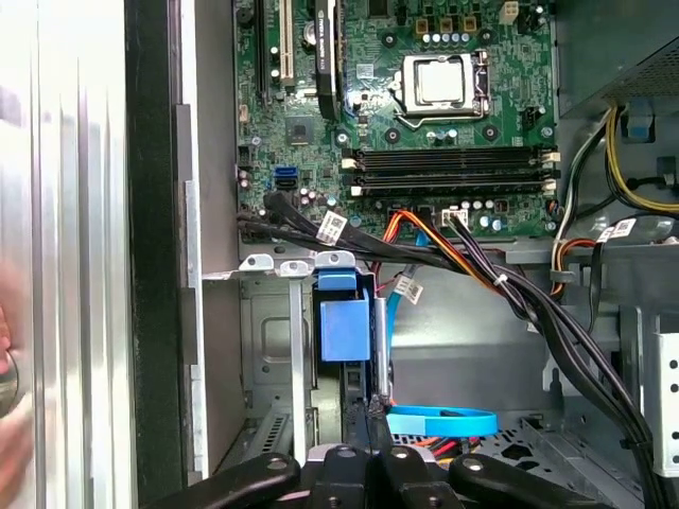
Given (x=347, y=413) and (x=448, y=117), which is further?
(x=448, y=117)

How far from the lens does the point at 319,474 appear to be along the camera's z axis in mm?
109

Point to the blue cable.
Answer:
[440,422]

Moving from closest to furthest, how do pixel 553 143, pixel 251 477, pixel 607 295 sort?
pixel 251 477, pixel 607 295, pixel 553 143

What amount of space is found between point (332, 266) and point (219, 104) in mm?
170

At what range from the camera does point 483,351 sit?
13.33 inches

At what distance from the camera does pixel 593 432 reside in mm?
290

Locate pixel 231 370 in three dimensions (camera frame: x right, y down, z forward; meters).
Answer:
(-0.077, 0.080, 0.300)

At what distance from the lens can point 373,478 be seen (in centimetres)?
11.7

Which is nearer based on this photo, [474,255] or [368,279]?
[368,279]

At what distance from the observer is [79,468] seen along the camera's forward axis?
1.136ft

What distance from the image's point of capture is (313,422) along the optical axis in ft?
0.616

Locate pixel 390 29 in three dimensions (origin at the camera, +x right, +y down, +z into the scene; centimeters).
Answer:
(4.0, -17.8, 32.3)

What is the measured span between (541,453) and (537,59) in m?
0.290

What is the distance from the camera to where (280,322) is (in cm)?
33.8

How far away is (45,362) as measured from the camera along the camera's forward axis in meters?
0.347

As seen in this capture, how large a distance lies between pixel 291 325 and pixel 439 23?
0.268m

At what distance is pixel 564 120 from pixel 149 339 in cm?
33.4
